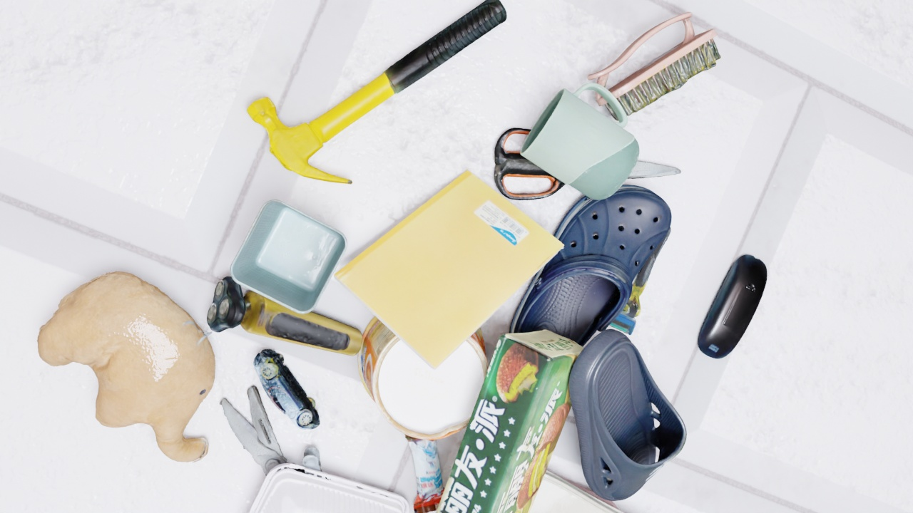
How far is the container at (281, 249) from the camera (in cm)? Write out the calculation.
Opposite edges: (247, 236), (329, 279)
True span: about 9.7 cm
Apparent span = sqrt((329 - 247)^2 + (279 - 236)^2) = 93 px
Focal length: about 650 px
Depth = focal length * true span / apparent span = 650 * 9.7 / 93 = 67.8 cm
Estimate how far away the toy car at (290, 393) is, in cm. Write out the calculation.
Opposite edges: (260, 351), (312, 428)
True span: about 10.3 cm
Apparent span = sqrt((312 - 260)^2 + (428 - 351)^2) = 93 px
Depth = focal length * true span / apparent span = 650 * 10.3 / 93 = 72.0 cm
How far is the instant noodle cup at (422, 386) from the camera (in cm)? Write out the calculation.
Opposite edges: (359, 364), (487, 364)
True span: about 13.9 cm
Apparent span = 487 - 359 = 128 px
Depth = focal length * true span / apparent span = 650 * 13.9 / 128 = 70.6 cm
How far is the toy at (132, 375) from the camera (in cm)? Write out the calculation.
Opposite edges: (63, 297), (206, 454)
True span: about 22.5 cm
Apparent span = sqrt((206 - 63)^2 + (454 - 297)^2) = 212 px
Depth = focal length * true span / apparent span = 650 * 22.5 / 212 = 69.0 cm
